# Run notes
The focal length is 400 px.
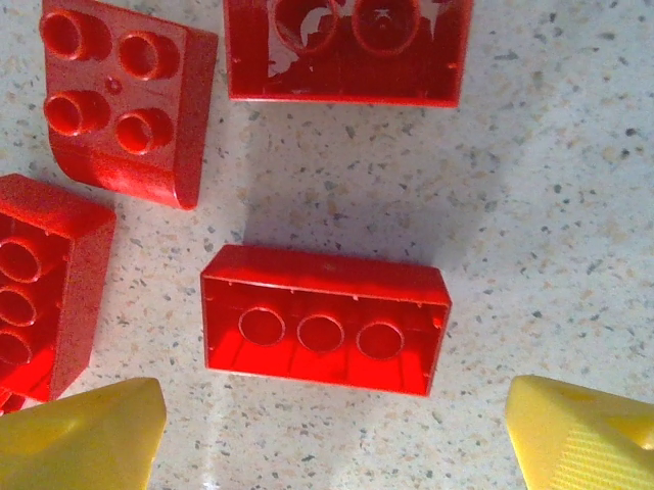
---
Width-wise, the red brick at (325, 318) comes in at four centimetres.
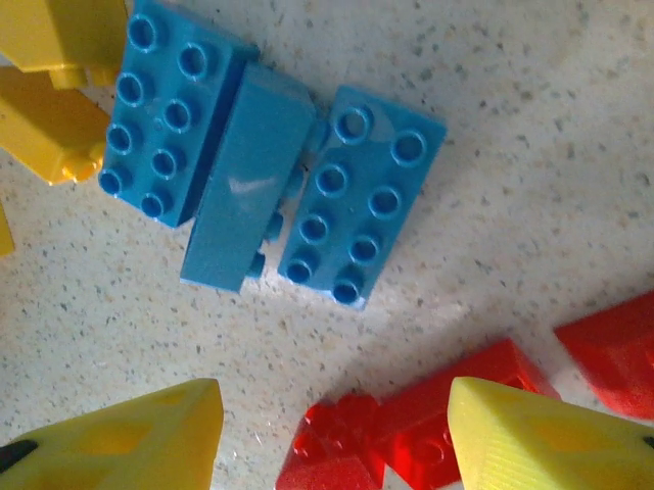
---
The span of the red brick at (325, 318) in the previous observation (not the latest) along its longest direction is seven centimetres.
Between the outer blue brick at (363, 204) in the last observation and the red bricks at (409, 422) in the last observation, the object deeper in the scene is the red bricks.
